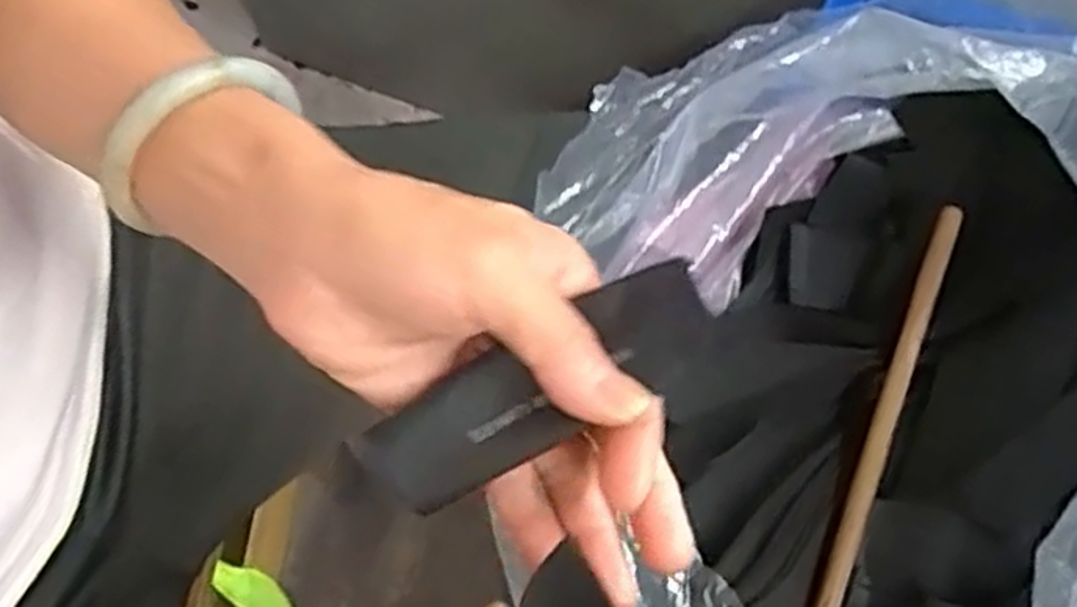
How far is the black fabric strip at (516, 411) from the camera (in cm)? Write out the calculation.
Edge pixels: (367, 473), (700, 297)
Physical size ≈ 10.9 cm
Apparent size = √((700 − 367)² + (473 − 297)²) = 377 px
Focal length ≈ 1000 px
Distance = focal length × physical size / apparent size = 1000 × 10.9 / 377 = 28.9 cm
